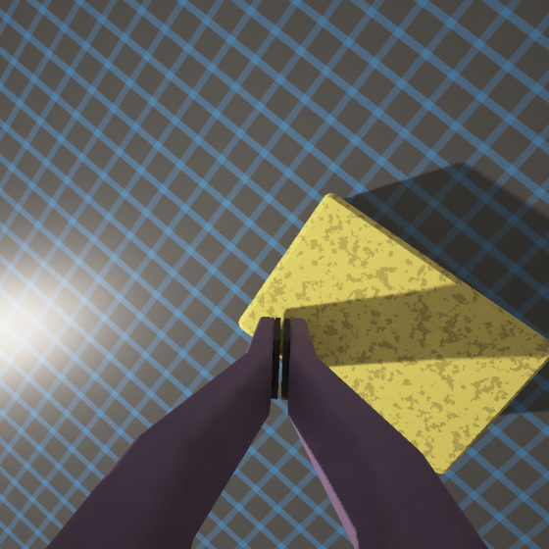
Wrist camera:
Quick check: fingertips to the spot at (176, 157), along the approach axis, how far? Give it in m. around 0.059 m
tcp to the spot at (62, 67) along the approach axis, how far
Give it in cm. around 7.3 cm
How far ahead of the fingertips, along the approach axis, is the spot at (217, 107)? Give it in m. around 0.059 m
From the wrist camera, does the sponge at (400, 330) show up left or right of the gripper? right
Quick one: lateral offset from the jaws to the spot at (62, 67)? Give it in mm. left by 109 mm
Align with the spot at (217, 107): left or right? left
